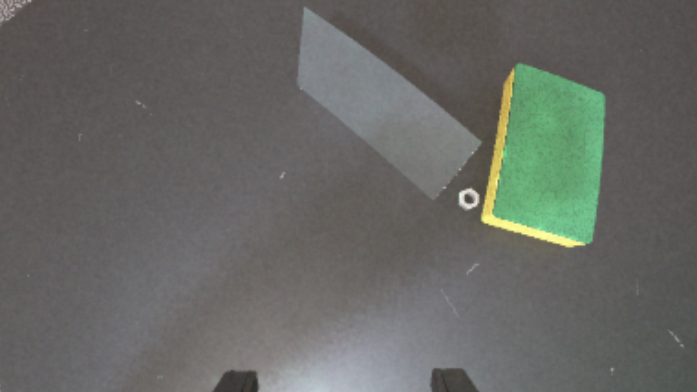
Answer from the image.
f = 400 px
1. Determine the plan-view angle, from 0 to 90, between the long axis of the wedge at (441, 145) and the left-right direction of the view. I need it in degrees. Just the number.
43
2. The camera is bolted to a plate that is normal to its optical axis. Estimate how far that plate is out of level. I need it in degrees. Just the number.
12
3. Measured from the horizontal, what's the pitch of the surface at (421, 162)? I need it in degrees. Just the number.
72
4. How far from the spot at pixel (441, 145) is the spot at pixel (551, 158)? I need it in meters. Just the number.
0.082
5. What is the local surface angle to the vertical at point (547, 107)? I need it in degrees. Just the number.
90
